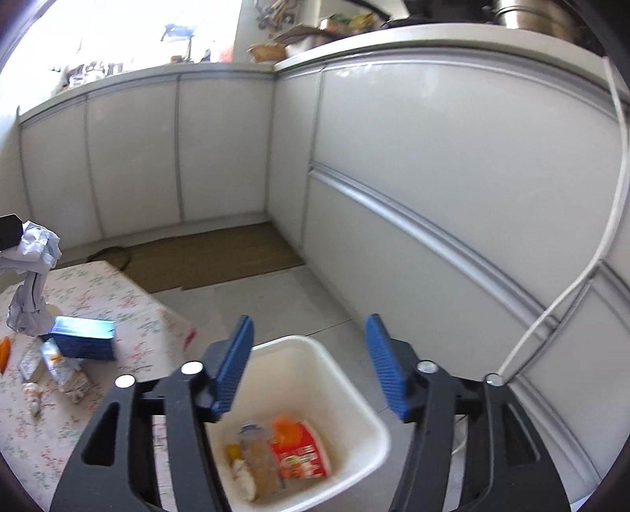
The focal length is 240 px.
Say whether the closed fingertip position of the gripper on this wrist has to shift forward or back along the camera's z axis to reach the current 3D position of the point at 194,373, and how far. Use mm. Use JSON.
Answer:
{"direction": "back", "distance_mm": 61}

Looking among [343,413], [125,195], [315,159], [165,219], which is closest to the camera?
[343,413]

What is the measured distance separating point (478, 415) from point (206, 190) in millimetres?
1085

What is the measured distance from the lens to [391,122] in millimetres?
405

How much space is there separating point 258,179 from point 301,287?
53.9cm

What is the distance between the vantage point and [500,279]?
27.5 centimetres

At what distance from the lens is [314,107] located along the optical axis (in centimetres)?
61.6

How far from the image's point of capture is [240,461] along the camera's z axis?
0.331m

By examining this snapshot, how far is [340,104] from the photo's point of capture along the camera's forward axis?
52.2 cm

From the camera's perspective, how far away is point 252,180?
3.375ft

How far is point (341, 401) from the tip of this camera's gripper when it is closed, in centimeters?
23.2

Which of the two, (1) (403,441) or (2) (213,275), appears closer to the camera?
(1) (403,441)

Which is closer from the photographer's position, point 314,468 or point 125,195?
point 314,468

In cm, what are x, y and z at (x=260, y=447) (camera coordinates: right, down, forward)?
(-9.3, 34.6, 34.8)

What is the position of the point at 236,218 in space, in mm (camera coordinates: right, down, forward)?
(-348, -202, 1106)

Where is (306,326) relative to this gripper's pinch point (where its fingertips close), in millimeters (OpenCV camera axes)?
(-11, 157, 576)

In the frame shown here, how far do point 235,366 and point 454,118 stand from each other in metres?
0.423

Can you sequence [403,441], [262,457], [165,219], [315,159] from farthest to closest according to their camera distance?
1. [165,219]
2. [315,159]
3. [403,441]
4. [262,457]

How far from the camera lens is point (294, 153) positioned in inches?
31.01

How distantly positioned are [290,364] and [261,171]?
89.2 cm

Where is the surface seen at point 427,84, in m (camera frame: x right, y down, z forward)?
(0.204, -0.307, 0.303)

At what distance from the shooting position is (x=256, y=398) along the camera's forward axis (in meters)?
0.378

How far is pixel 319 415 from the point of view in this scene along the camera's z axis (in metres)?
0.369

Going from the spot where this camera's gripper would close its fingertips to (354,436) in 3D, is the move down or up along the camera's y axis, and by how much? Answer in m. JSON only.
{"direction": "down", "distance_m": 0.219}

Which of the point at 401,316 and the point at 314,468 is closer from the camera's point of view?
the point at 314,468

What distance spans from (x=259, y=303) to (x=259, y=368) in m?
0.437

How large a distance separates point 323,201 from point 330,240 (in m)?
0.116
